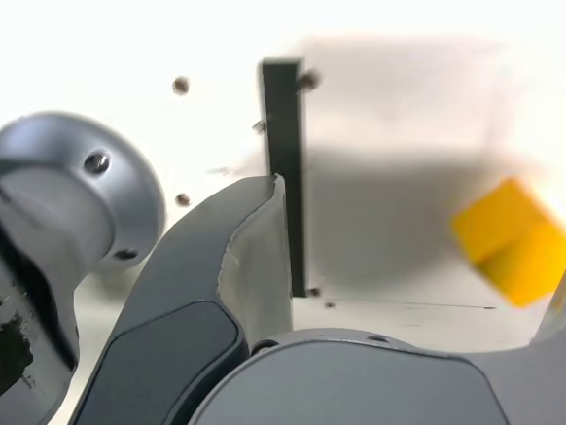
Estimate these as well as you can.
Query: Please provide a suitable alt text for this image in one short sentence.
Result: A grey robotic gripper is positioned above a white surface with a black strip and a blurry yellow block.
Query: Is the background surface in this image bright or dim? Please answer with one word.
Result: Bright
Query: Which is nearest the camera out of the spot at (126,76) and the spot at (531,309)?
Result: the spot at (126,76)
Query: What distance separates the black strip near (284,146) from the camera in cm?
Result: 20.0 cm
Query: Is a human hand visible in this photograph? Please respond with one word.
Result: No
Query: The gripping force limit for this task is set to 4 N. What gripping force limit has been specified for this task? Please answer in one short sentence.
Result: The specified gripping force limit is 4 N.
